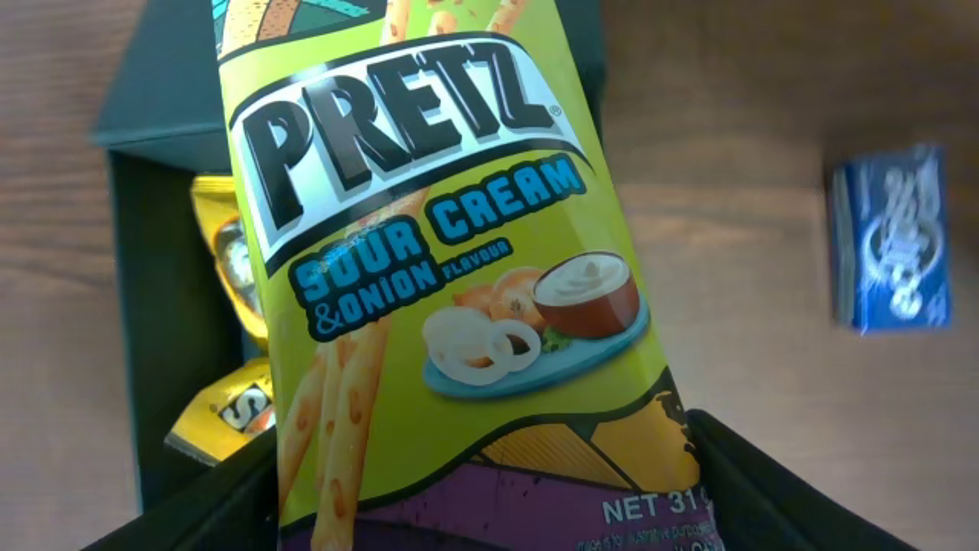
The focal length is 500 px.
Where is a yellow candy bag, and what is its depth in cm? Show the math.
Position in the image: (211, 192)
Endpoints: (209, 177), (243, 324)
Span in pixels = sqrt((243 - 209)^2 + (324 - 177)^2) = 151 px
Physical span: about 7.3 cm
Depth = focal length * physical span / span in pixels = 500 * 7.3 / 151 = 24.2 cm
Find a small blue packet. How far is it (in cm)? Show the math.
Position in the image: (889, 234)
Endpoints: (884, 154), (893, 328)
Span in pixels = sqrt((893 - 884)^2 + (328 - 154)^2) = 174 px
Physical span: about 7.6 cm
Depth = focal length * physical span / span in pixels = 500 * 7.6 / 174 = 21.8 cm
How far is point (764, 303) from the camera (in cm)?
24.0
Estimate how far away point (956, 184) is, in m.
0.228
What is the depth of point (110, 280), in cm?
28.4
